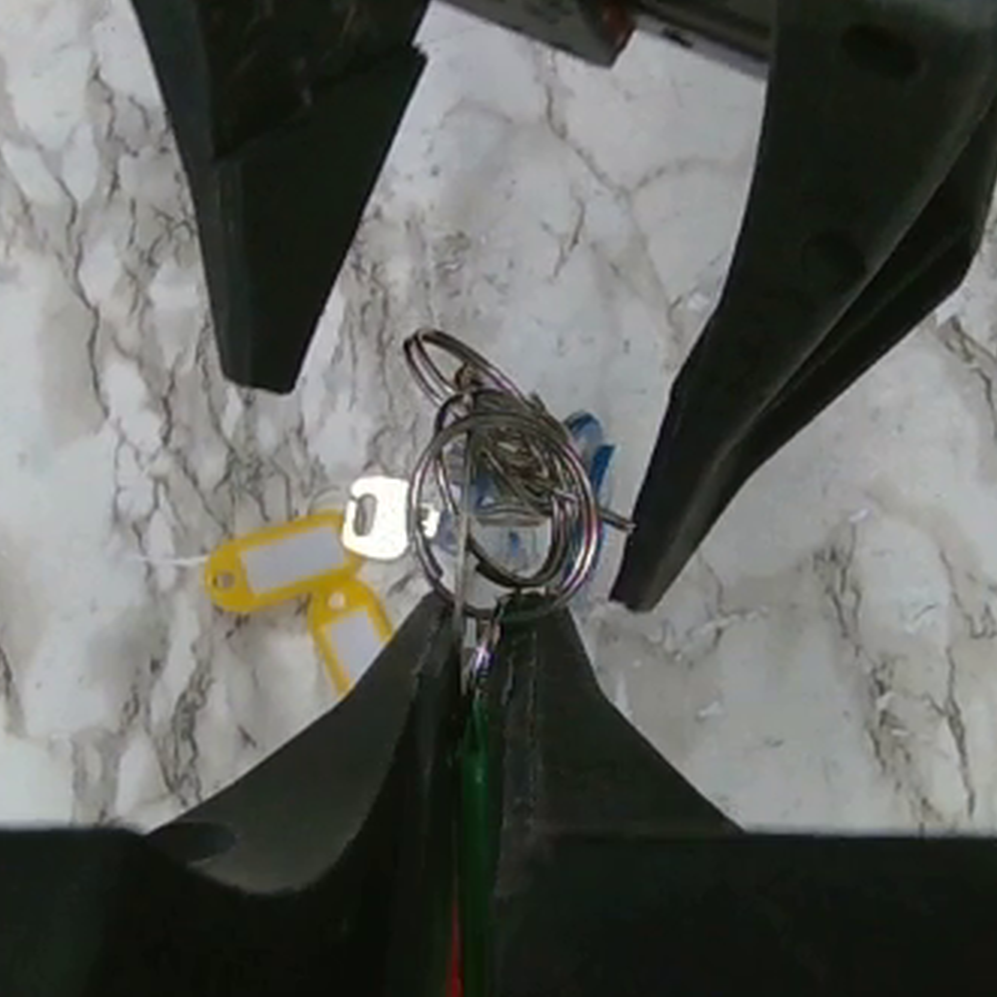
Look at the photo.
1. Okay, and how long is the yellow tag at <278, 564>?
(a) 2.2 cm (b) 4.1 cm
b
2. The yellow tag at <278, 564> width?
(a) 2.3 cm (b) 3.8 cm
a
